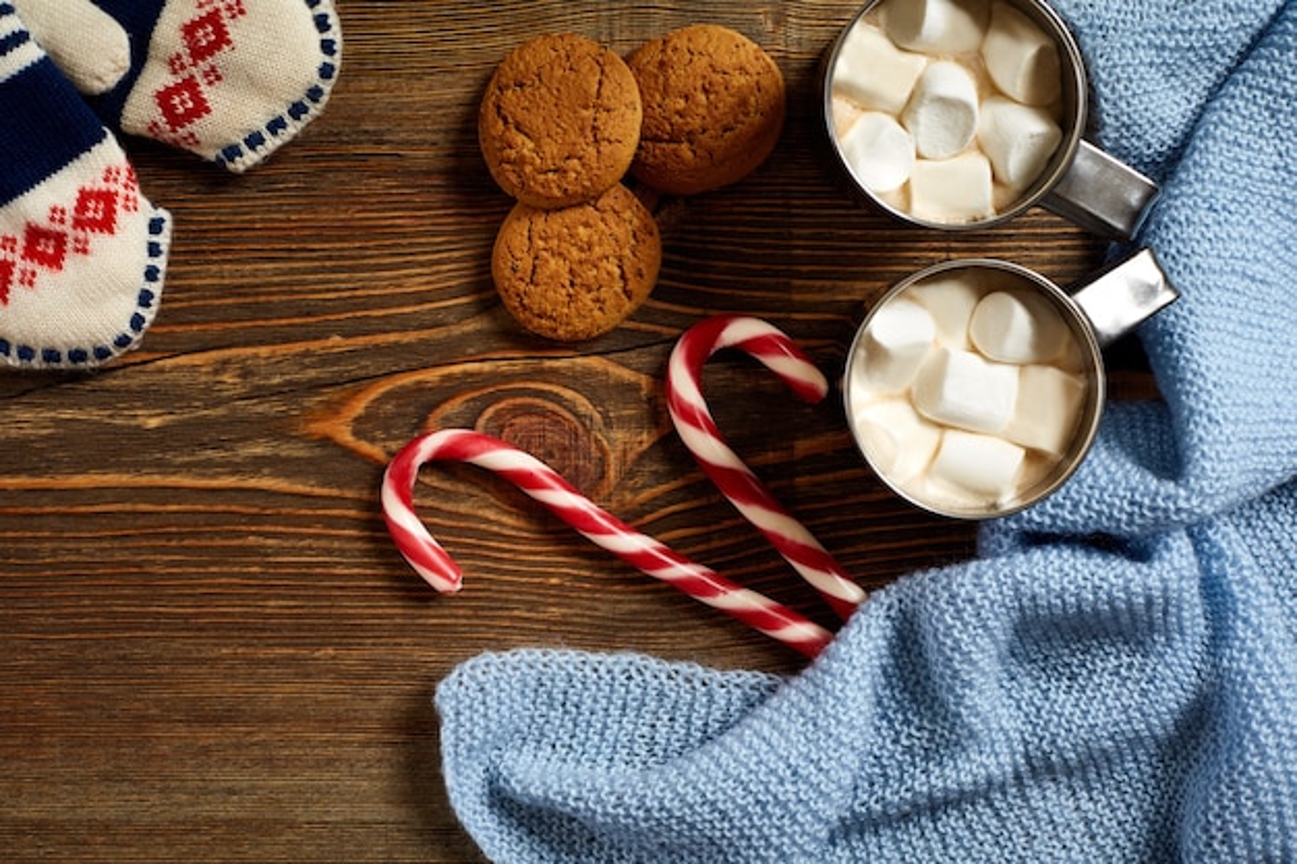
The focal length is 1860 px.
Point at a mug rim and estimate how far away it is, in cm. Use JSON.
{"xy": [1090, 380], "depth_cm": 57.3}
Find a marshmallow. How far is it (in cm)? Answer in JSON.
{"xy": [964, 390], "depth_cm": 56.7}
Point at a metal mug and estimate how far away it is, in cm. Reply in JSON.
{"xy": [1084, 363], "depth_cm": 57.6}
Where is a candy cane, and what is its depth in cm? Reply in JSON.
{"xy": [581, 521], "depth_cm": 61.4}
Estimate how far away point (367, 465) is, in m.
0.629
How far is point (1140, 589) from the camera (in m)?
0.600
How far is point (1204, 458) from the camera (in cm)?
59.3
